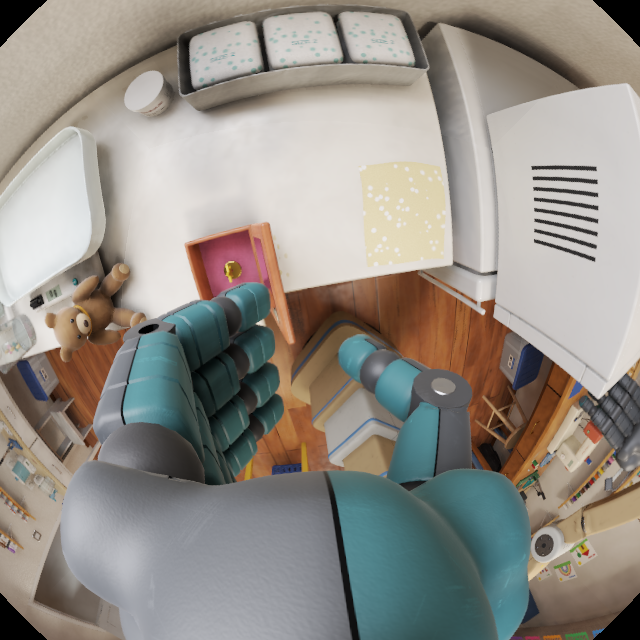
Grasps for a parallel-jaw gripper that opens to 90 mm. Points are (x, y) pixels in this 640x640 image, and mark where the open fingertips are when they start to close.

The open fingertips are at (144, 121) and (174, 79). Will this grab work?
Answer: Yes

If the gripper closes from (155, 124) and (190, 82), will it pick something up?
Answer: No

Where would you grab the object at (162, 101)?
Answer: [[135, 117], [170, 76]]

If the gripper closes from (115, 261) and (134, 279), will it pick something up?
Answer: Yes

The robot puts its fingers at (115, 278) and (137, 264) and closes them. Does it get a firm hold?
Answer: No

